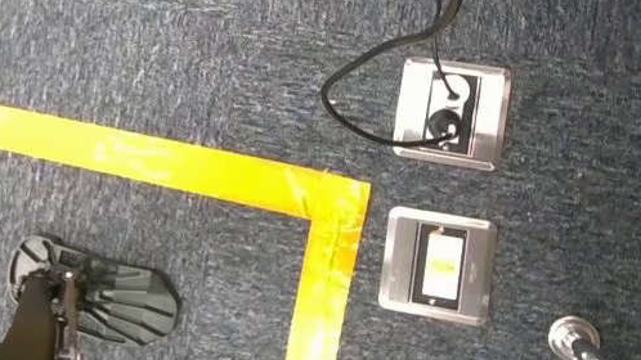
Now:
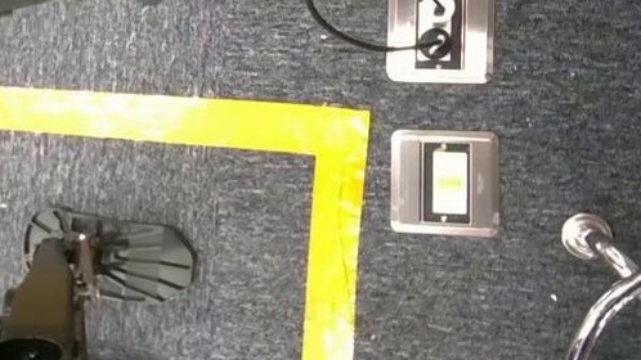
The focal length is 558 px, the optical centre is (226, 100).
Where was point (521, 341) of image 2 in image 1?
out of view
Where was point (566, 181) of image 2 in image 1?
[560, 281]
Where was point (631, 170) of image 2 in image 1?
[626, 279]
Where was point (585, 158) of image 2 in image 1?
[581, 261]
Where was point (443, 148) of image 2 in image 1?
[440, 231]
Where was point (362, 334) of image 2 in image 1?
out of view
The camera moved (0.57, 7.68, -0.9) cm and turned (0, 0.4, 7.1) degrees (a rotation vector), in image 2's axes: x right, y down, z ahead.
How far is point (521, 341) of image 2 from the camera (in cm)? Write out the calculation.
In image 1: out of view, so can't triangulate
Depth by eye ≈ 81.9 cm
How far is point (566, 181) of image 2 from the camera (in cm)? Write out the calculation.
In image 1: (560, 281)
Lens distortion: small
Corrected for the turn = (560, 281) rotated by (0, -0.4, -7.1) degrees = (574, 238)
Disparity in y = 238 − 181 = 57 px
Pixels from centre = 238 − 100 = 138 px
Depth = (focal length × move down − pixels from centre × move ahead) ÷ disparity = (558 × 7.68 − 138 × (-0.9)) ÷ 57 = (4285.44 − (-124.2)) ÷ 57 = 4409.64 ÷ 57 = 77.4 cm
